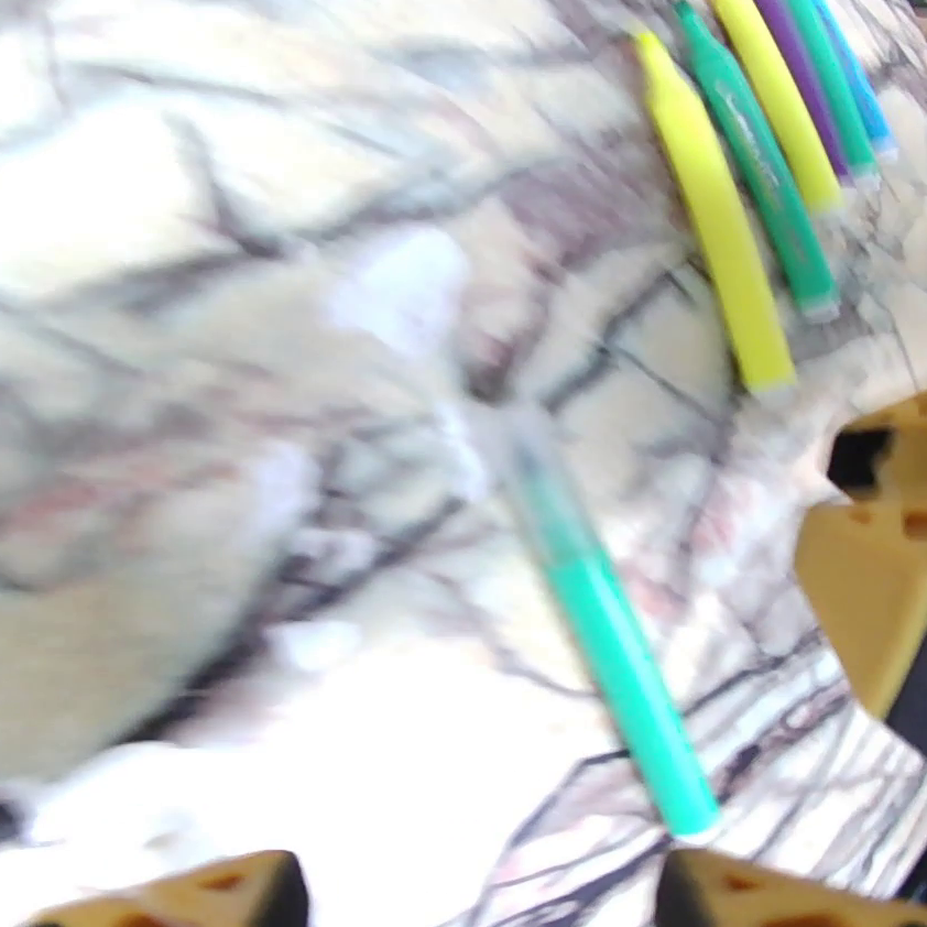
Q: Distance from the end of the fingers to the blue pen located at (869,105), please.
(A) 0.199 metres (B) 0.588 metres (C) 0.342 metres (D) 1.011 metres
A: C
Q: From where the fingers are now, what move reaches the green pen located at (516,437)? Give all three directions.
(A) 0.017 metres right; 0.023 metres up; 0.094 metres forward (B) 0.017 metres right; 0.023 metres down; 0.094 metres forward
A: A
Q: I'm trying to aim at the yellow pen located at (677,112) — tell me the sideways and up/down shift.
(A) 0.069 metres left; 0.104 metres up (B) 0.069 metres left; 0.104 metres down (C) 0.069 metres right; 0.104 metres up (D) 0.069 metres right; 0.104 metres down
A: C
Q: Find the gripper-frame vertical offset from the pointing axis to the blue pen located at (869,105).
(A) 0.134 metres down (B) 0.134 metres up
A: B
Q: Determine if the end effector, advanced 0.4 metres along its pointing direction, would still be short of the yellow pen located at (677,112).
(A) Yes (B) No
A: B
